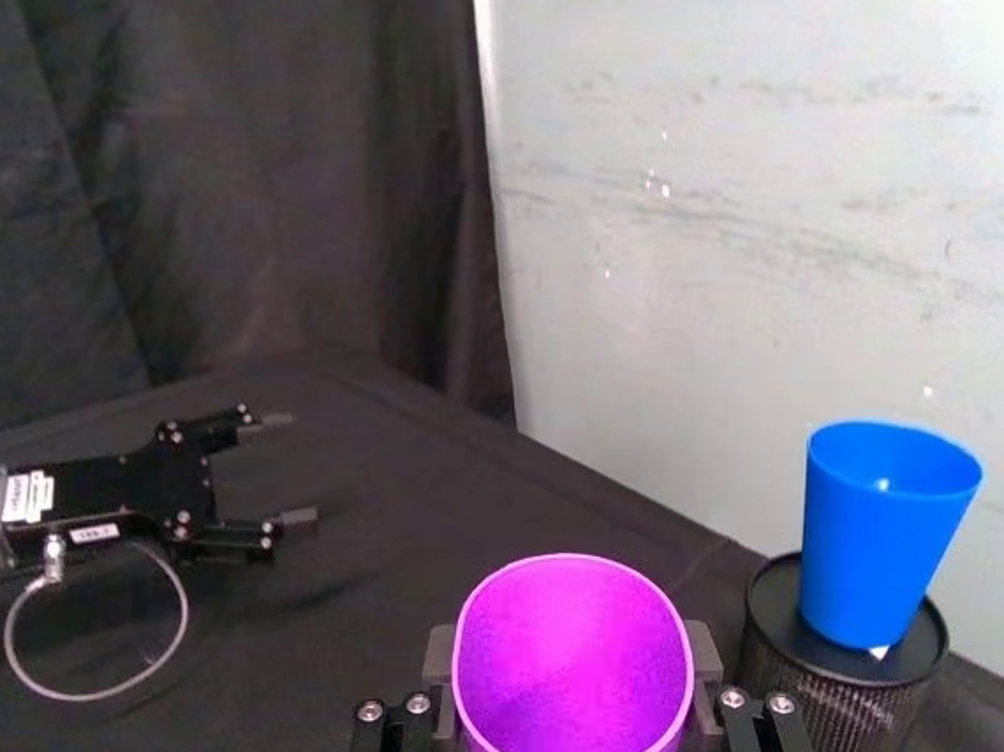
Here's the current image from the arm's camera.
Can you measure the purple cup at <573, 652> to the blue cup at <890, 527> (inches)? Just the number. 6
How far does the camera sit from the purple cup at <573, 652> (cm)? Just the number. 17
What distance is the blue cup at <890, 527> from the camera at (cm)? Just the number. 25
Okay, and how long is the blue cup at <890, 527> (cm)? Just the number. 10
